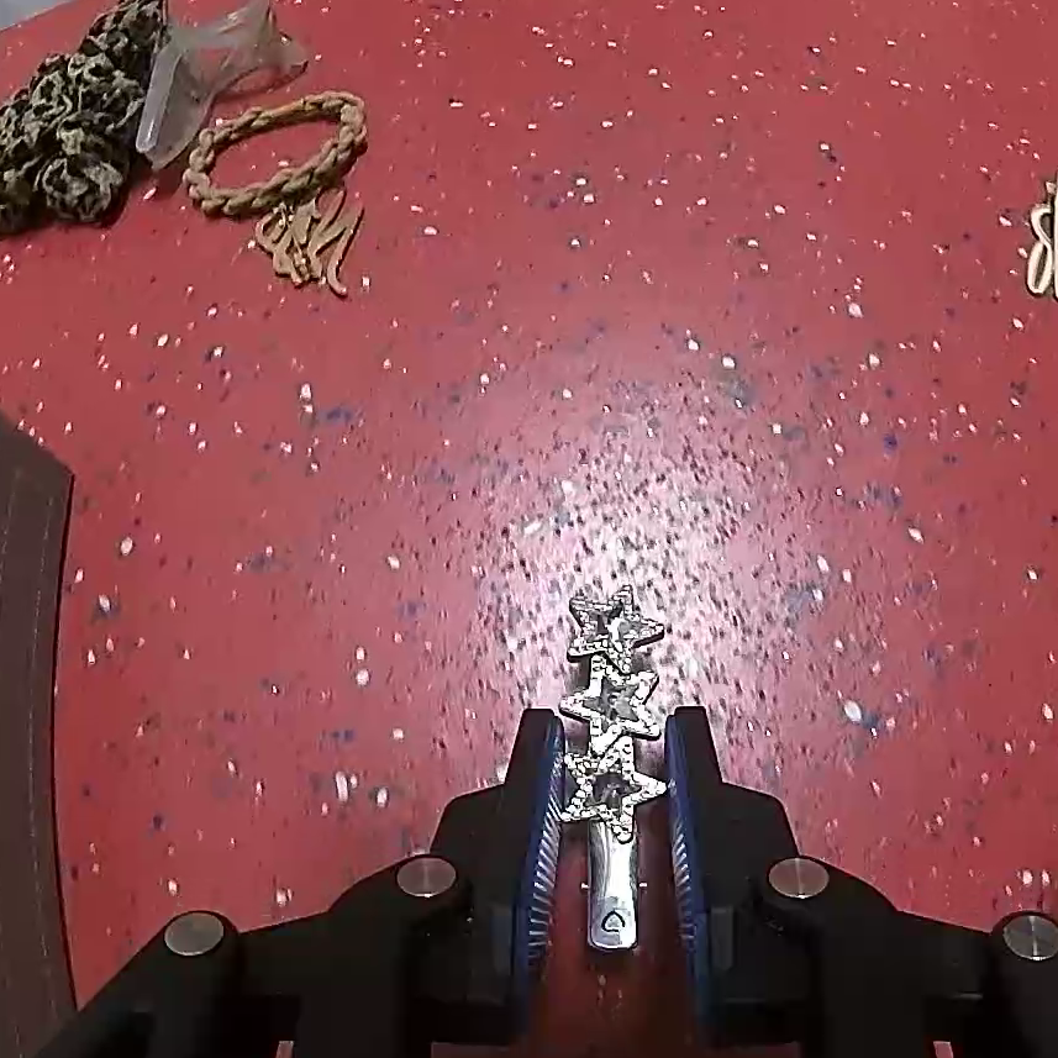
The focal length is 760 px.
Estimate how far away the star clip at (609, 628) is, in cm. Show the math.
True size ~ 1.7 cm
Opposite edges: (576, 628), (666, 630)
Size in pixels = sqrt((666 - 576)**2 + (630 - 628)**2) = 90 px
Depth = focal length * true size / size in pixels = 760 * 1.7 / 90 = 14.4 cm
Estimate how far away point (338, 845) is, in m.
0.129
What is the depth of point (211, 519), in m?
0.152
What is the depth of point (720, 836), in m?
0.083
